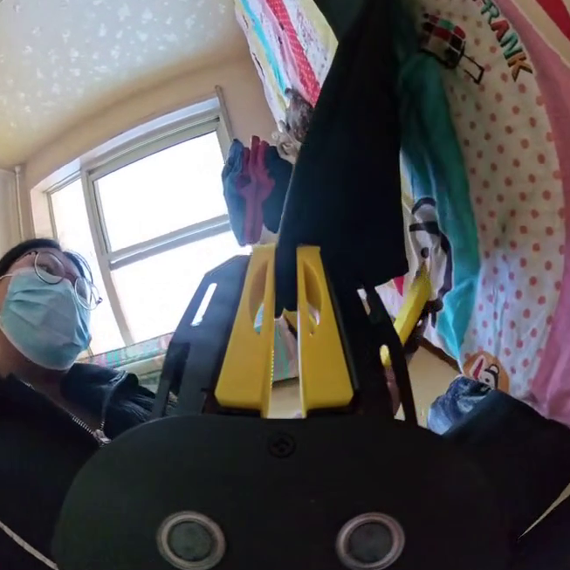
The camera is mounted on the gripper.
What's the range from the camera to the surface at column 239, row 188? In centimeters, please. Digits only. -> 58
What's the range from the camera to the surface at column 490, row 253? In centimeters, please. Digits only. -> 18
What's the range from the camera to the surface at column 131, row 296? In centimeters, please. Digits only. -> 169
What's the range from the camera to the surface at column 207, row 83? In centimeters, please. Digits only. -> 121
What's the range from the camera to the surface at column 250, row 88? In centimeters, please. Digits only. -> 123
